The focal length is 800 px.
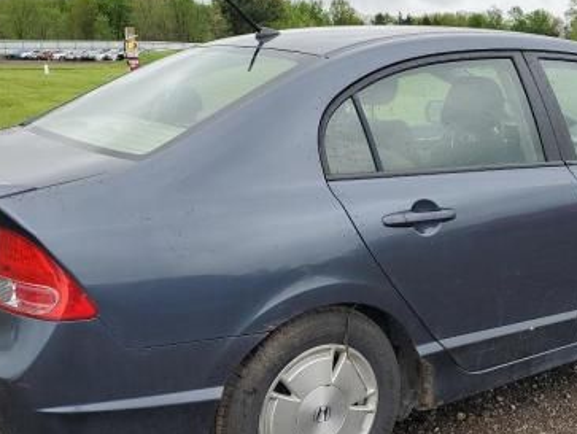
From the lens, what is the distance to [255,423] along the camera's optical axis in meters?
2.55

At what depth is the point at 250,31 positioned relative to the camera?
387cm

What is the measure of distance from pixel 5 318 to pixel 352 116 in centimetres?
130

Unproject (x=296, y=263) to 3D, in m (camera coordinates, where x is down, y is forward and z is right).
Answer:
(0.14, 2.52, 0.03)

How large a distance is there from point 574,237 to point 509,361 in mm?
571

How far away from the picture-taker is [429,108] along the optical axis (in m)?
3.09

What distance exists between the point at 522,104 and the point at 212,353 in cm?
167

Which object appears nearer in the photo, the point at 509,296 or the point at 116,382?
the point at 116,382

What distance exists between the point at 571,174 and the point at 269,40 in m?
1.36

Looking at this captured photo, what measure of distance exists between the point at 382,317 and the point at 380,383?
0.24m

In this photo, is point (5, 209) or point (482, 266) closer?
point (5, 209)

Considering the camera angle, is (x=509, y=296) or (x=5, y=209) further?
(x=509, y=296)

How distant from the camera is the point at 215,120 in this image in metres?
2.69

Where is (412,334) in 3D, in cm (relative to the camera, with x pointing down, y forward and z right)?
(42, 284, 45)

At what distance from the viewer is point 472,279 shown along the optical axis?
2.93 metres

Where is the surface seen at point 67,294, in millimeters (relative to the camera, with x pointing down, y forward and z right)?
(218, 2291, -609)

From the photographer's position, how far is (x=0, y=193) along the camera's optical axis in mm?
2404

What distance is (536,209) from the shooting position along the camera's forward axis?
3065mm

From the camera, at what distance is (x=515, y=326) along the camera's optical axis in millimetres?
3116

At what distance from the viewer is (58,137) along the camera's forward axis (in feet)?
10.1

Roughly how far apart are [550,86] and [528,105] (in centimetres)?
16
